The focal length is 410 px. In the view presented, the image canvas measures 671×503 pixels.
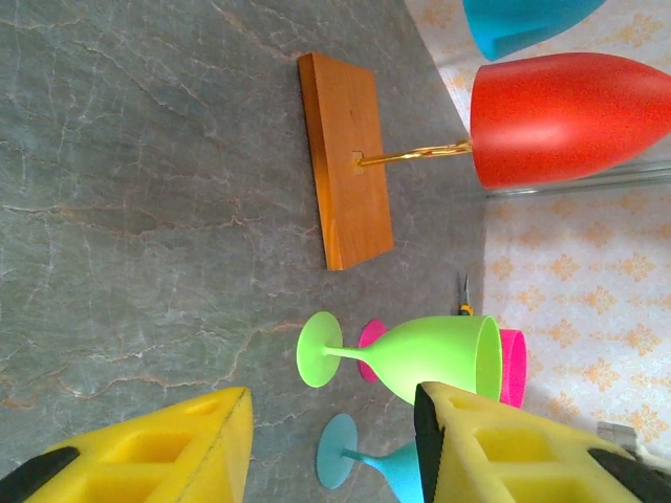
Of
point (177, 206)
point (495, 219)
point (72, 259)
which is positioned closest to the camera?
point (72, 259)

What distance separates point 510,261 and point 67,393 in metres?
0.90

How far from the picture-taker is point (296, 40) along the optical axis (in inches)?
15.72

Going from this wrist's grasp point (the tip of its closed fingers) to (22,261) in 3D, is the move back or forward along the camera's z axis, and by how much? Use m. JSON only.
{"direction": "forward", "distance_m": 0.118}

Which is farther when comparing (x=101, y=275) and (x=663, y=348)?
(x=663, y=348)

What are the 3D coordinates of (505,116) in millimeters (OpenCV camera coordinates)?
(102, -79, 239)

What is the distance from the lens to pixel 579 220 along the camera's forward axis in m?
0.88

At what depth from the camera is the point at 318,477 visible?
1.338 ft

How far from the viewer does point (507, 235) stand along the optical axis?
0.96 metres

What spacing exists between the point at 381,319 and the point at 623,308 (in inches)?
21.85

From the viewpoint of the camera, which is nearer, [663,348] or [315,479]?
[315,479]

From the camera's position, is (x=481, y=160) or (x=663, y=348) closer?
(x=481, y=160)

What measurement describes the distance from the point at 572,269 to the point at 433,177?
0.41 meters

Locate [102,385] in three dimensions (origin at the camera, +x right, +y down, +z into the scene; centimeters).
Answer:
(-13.5, 7.9, 24.3)

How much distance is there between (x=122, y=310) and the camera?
254mm

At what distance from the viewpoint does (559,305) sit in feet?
2.76

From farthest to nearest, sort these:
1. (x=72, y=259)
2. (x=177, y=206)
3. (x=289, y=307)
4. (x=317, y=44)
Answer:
1. (x=317, y=44)
2. (x=289, y=307)
3. (x=177, y=206)
4. (x=72, y=259)

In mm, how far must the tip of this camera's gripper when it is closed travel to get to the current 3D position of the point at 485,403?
33

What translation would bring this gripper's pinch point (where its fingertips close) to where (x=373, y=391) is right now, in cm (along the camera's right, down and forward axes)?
(5.2, 13.6, 41.1)

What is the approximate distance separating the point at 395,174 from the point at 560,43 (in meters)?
0.35

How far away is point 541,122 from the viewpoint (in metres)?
0.23

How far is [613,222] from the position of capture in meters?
0.84

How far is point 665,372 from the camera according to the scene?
70.9cm

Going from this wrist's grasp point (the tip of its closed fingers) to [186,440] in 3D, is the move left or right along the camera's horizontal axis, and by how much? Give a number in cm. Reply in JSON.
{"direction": "left", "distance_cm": 2.6}

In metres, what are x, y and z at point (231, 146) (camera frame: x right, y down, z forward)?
(-0.079, -0.085, 0.330)

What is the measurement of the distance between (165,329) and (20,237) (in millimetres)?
102

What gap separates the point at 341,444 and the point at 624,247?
722 millimetres
